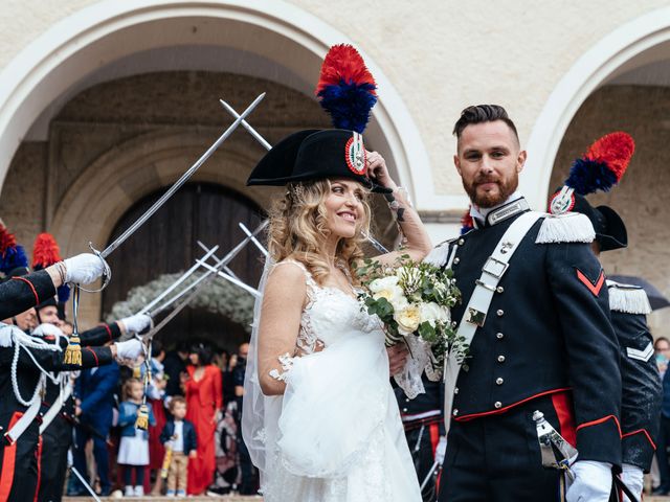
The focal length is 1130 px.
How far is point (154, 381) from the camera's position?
9656 millimetres

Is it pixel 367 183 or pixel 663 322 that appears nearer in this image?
pixel 367 183

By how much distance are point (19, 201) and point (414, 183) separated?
14.9 ft

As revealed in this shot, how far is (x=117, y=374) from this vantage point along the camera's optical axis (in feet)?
29.5

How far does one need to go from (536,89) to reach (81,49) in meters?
3.74

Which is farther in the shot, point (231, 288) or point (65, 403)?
point (231, 288)

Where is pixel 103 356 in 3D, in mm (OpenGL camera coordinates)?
(-1200, -544, -5859)

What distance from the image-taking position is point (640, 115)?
1200 centimetres

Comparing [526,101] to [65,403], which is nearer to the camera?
[65,403]

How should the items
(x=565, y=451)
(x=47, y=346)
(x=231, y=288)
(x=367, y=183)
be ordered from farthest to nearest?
(x=231, y=288) > (x=47, y=346) > (x=367, y=183) > (x=565, y=451)

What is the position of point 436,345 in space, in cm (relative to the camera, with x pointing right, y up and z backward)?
(29, -27, -320)

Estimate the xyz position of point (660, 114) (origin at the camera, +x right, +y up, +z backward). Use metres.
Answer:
(3.44, 1.45, -12.00)

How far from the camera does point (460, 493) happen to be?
318 cm

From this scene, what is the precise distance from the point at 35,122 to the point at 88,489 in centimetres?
454

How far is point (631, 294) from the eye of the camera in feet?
14.3

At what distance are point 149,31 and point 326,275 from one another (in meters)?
6.64

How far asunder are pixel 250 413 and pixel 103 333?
3330 millimetres

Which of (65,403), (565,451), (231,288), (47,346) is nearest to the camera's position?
(565,451)

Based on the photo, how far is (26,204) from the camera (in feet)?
38.0

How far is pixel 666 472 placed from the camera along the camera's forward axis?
392 inches

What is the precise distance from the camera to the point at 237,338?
38.7ft

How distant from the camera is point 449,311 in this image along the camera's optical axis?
325cm

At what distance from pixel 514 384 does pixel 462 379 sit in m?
0.18
